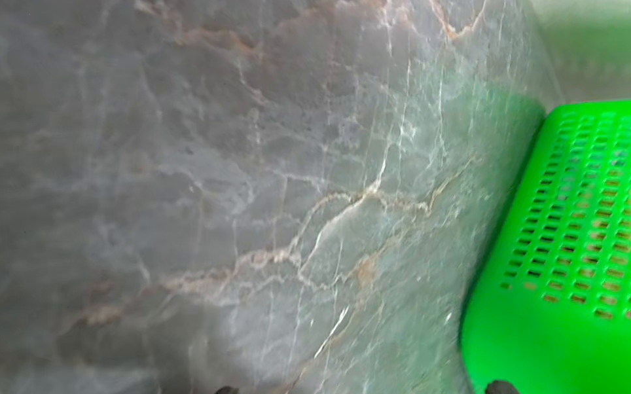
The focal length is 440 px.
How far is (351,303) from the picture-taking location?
5.92 inches

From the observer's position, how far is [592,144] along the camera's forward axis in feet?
0.86

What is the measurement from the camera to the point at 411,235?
175 millimetres

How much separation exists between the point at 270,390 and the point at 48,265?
0.237 ft

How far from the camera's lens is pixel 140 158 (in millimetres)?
81

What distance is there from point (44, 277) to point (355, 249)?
0.09 meters

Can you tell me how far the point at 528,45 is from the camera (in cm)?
24.2

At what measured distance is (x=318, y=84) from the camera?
111 mm

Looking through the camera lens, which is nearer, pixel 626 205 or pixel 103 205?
pixel 103 205

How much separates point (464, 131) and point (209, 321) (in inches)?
5.48

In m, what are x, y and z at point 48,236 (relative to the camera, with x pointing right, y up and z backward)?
(-0.041, -0.005, -0.074)

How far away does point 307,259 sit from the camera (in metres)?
0.12

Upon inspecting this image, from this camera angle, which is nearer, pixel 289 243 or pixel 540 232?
pixel 289 243

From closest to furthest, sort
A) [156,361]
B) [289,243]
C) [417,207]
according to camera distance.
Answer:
[156,361], [289,243], [417,207]

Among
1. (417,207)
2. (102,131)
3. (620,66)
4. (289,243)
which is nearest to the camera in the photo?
(102,131)

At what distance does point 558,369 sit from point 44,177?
0.22 m

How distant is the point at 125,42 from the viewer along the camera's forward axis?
74mm

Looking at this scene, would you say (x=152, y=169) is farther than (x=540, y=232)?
No

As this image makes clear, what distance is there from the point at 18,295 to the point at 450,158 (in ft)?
0.52

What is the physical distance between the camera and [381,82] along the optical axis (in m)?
0.13

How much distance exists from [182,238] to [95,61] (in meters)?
0.04

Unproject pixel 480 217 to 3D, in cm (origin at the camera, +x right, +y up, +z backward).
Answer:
(9.4, -1.0, -24.1)

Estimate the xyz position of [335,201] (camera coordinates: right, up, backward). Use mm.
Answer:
(7, -1, -130)
